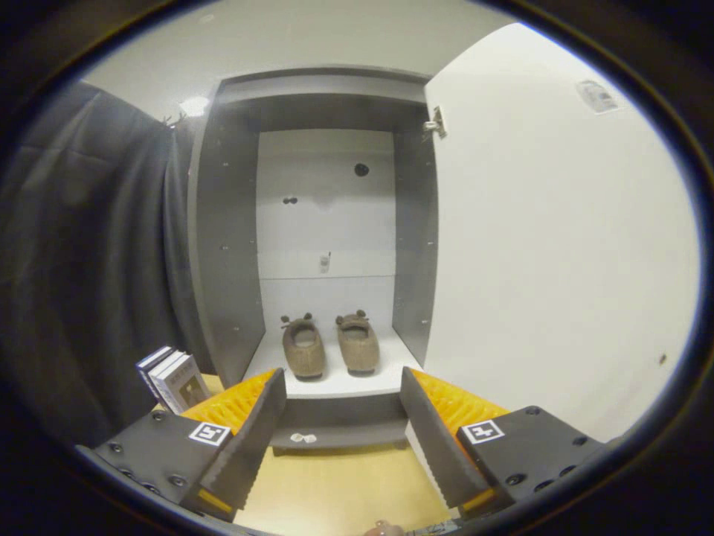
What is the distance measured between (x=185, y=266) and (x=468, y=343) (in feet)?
3.21

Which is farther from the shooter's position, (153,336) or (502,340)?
(153,336)

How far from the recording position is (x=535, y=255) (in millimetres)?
174

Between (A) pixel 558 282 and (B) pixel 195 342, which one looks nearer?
(A) pixel 558 282

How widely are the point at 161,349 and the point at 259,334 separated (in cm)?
35.3

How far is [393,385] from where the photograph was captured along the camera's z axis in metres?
0.38

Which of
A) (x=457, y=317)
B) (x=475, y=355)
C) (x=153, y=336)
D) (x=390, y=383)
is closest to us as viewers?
(x=475, y=355)

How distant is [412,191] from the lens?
478 millimetres

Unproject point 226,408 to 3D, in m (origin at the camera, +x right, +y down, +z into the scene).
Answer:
(-0.060, 0.073, 0.082)

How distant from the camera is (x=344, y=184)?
587 mm

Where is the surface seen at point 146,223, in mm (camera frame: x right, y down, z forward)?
(-831, -216, 685)

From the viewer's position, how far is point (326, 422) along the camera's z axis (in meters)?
0.48

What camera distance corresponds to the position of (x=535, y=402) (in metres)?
0.14

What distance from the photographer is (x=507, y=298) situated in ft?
0.69

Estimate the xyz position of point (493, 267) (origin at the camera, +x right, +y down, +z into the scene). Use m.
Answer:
(0.147, -0.002, 0.234)

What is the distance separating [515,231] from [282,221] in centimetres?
51.6

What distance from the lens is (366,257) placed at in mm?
626

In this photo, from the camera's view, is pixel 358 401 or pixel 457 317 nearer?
pixel 457 317

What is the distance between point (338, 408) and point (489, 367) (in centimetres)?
47.0

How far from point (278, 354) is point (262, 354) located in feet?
0.12

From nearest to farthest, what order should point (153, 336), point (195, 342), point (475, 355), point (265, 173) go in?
point (475, 355) < point (265, 173) < point (153, 336) < point (195, 342)

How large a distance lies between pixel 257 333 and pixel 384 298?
1.128 ft

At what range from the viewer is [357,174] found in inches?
23.10
